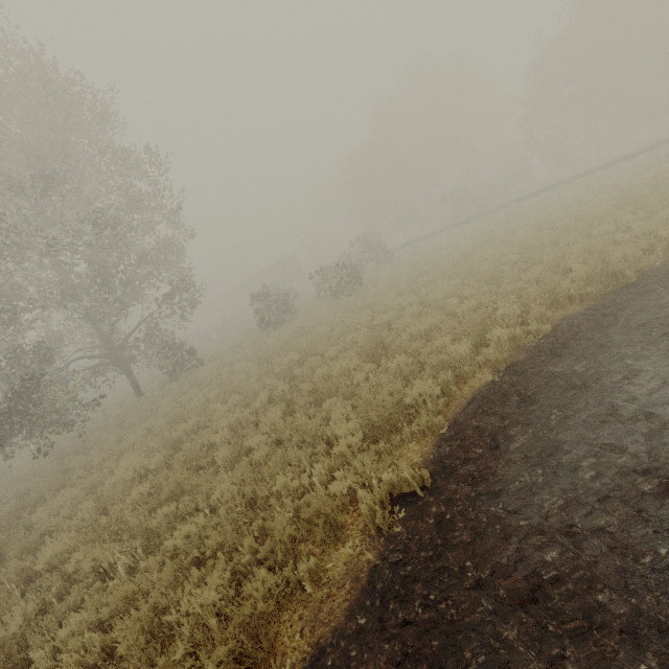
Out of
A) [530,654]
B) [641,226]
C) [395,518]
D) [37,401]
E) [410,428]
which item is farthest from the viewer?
[37,401]

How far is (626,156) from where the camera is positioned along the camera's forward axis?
65.7 feet

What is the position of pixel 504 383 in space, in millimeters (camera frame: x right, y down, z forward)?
(2942, 842, 5793)

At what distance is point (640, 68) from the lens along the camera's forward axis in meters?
25.5

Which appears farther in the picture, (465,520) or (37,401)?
(37,401)

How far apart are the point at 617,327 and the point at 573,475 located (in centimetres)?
358

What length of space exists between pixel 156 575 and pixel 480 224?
26.4 metres

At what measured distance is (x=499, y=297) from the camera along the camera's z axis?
866 centimetres

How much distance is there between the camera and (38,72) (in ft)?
44.6

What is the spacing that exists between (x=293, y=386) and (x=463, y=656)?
760cm

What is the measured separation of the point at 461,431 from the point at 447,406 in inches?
30.9

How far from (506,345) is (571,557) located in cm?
412

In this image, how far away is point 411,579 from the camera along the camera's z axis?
339cm

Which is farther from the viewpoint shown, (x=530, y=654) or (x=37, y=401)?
(x=37, y=401)

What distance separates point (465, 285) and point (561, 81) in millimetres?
29220

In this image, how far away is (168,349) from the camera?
1998 centimetres

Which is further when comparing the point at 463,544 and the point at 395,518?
the point at 395,518

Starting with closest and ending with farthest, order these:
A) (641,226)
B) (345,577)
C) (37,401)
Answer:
(345,577) → (641,226) → (37,401)

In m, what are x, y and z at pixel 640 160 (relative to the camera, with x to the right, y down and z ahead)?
(16.40, -9.33, 17.94)

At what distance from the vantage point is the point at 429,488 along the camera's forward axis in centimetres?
438

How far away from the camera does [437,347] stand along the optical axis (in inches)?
310

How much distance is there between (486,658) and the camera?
8.52 ft
